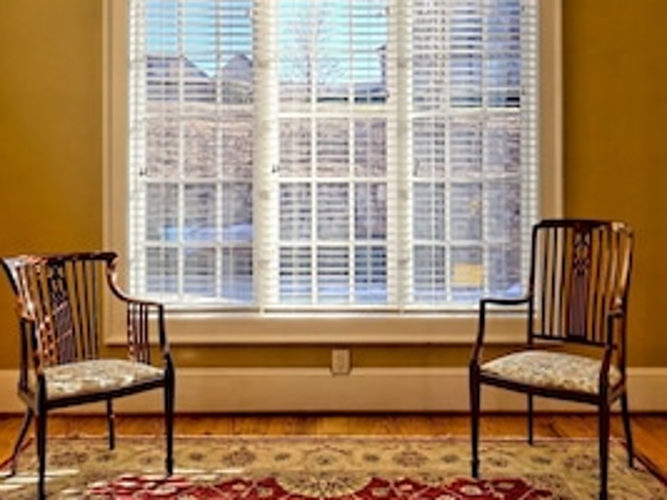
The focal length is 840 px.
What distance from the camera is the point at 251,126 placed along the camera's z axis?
420 centimetres

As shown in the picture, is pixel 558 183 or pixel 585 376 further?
pixel 558 183

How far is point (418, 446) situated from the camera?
3807mm

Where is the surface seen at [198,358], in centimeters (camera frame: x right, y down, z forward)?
(-68, 53, 430)

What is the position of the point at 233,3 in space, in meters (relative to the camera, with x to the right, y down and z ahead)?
(-0.50, -1.24, 4.12)

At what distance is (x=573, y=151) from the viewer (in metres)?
4.18

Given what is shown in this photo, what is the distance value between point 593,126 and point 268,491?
2.33m

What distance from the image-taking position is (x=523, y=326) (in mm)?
4220

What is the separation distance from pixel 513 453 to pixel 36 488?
1932 millimetres

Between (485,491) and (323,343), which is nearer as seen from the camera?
(485,491)

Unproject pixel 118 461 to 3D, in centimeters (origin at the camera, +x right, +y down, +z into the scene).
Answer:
(-89, 86, 361)

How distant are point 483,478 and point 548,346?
106cm

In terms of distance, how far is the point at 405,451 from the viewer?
374 centimetres

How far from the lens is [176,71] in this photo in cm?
417

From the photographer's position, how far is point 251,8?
413cm

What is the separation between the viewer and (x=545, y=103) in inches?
163

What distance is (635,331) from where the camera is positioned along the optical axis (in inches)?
168

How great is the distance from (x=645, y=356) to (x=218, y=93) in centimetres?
250

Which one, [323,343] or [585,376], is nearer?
[585,376]

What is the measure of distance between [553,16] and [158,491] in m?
2.81

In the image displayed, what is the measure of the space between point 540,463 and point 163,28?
2.67 meters
